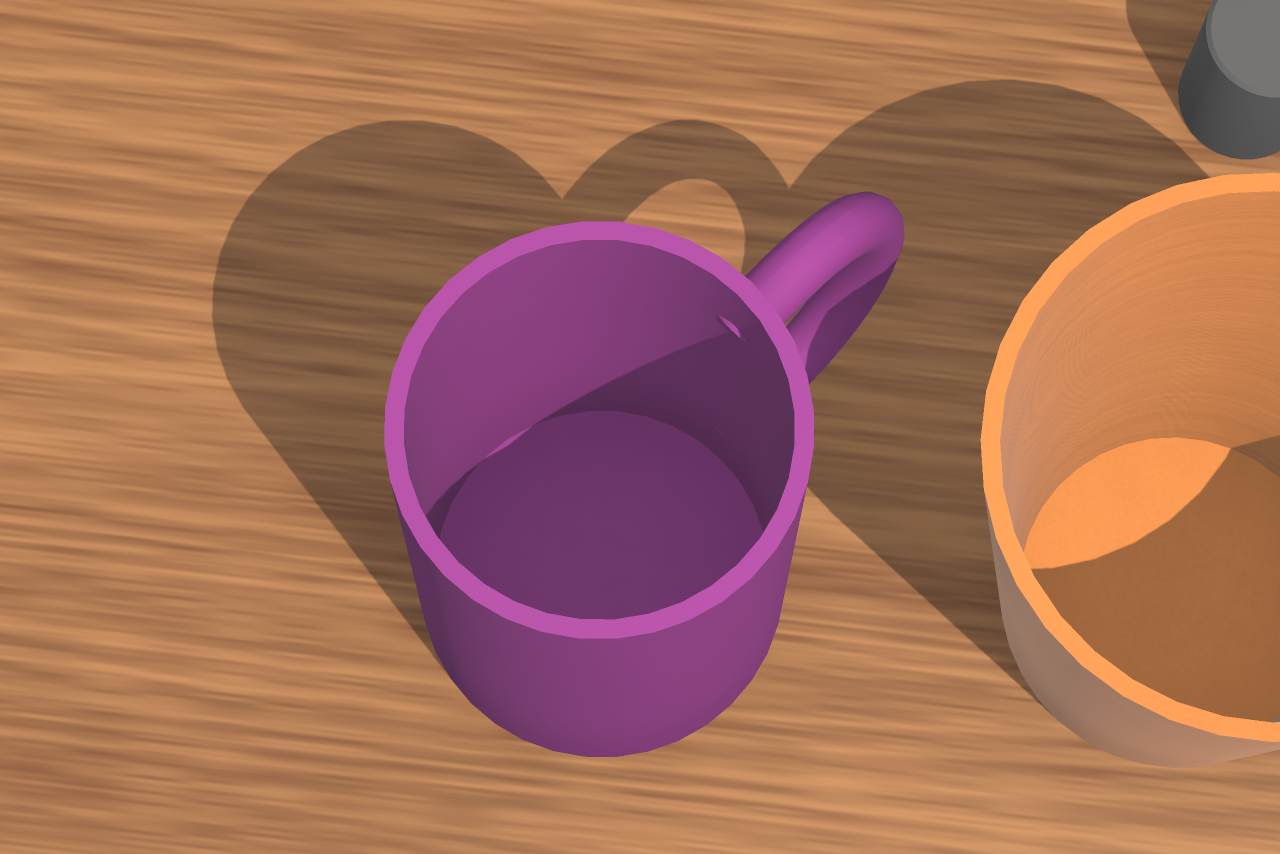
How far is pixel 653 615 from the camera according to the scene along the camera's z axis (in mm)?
605

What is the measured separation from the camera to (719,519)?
0.721m

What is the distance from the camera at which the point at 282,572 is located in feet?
2.371

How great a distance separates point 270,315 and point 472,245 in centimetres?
3.9

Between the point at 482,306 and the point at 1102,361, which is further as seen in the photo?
the point at 1102,361

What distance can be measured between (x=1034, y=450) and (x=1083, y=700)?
0.050 meters

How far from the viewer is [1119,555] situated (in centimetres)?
72.0

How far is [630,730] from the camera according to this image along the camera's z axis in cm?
68.9

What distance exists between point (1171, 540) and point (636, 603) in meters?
0.097

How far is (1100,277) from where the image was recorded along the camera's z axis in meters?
0.635

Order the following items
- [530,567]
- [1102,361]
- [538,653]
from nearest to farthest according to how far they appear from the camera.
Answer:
[538,653]
[1102,361]
[530,567]

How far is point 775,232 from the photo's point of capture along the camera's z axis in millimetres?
738

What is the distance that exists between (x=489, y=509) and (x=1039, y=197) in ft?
0.388

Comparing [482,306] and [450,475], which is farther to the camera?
[450,475]

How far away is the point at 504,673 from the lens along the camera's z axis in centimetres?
65.5

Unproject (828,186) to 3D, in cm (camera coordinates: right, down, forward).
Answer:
(3.5, -4.5, 74.0)

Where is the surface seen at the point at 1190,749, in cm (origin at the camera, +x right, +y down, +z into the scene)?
(9.0, 5.3, 65.0)

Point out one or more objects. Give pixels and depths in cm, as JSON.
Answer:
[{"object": "mug", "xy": [619, 465], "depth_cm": 72.3}]
